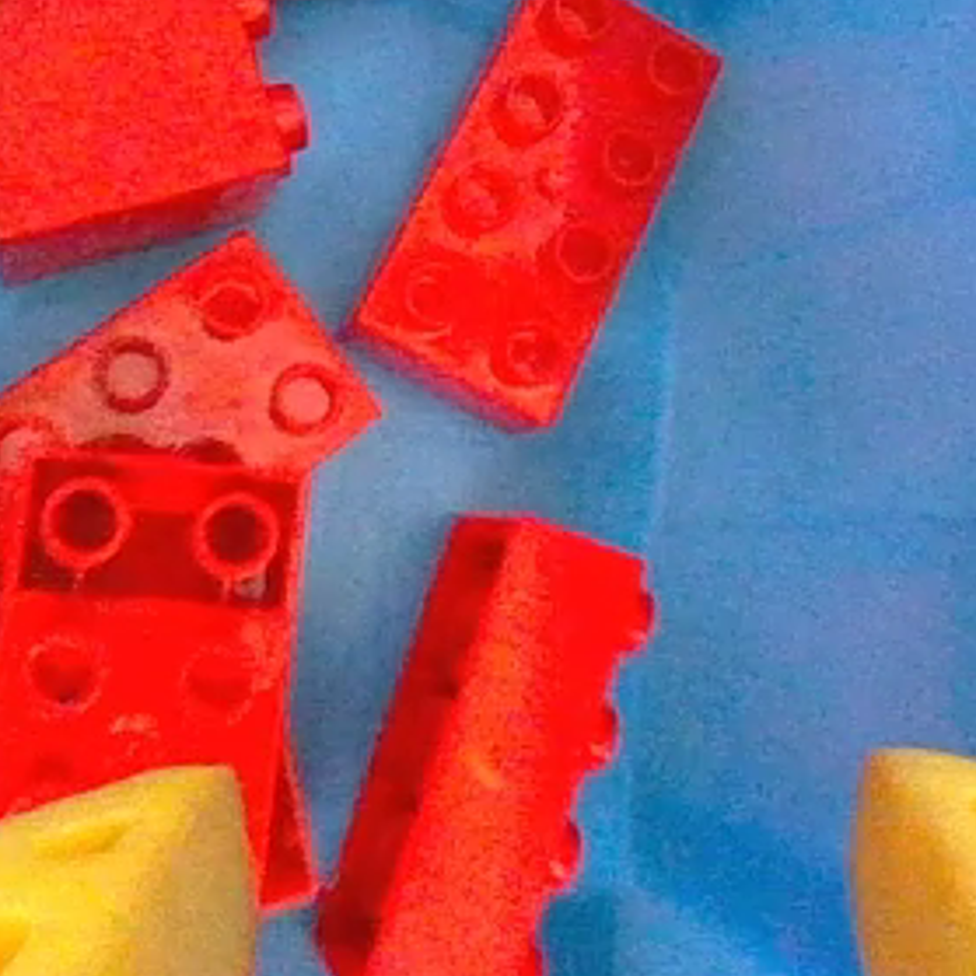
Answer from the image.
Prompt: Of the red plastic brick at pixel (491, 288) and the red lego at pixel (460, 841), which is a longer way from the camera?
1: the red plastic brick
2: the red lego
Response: 1

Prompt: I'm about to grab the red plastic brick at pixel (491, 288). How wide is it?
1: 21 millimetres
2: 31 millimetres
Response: 2

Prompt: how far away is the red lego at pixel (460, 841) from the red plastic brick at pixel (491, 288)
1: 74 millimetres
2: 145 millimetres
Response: 1

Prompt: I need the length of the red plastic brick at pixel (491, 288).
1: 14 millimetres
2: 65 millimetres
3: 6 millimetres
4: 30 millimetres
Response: 2

